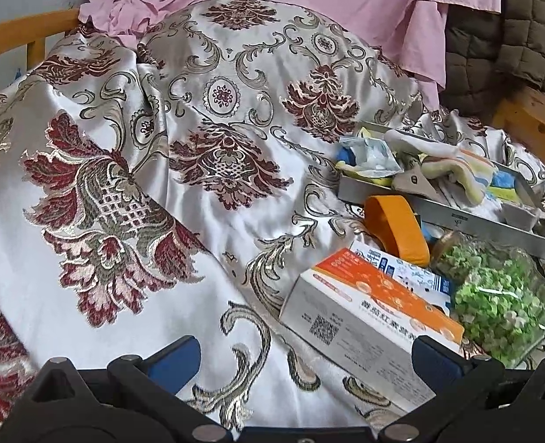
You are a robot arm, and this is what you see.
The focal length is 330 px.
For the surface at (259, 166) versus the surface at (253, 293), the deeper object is the surface at (259, 166).
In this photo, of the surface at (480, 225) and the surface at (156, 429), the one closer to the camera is the surface at (156, 429).
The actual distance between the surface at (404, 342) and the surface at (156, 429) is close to 7.0 inches.
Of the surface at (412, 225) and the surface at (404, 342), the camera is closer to the surface at (404, 342).
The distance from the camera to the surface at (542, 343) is 10.1 inches.
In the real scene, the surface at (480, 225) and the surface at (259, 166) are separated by 12.1 inches, point to point.
